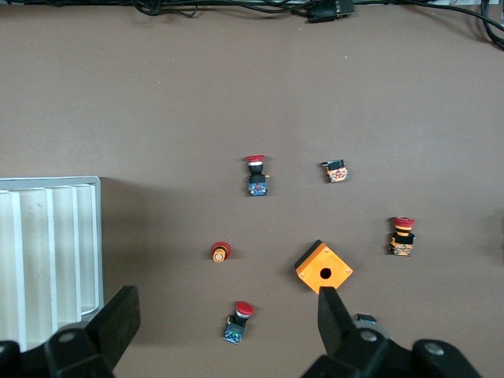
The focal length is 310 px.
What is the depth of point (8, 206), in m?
0.397
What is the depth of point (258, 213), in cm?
62.3
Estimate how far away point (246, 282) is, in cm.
63.3
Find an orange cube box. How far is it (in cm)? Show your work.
Position in the image: (320, 268)
Endpoints: (308, 285), (336, 254)
Apparent size = sqrt((336 - 308)^2 + (285 - 254)^2) = 42 px
Real size: about 7.8 cm
Distance from the camera = focal length * real size / apparent size = 310 * 7.8 / 42 = 57.6 cm
